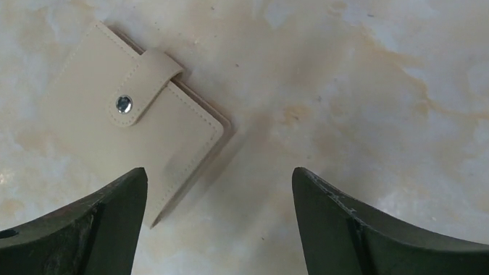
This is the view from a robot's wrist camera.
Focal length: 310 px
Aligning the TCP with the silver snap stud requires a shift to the left.
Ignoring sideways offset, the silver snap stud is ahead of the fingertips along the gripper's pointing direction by 43 mm.
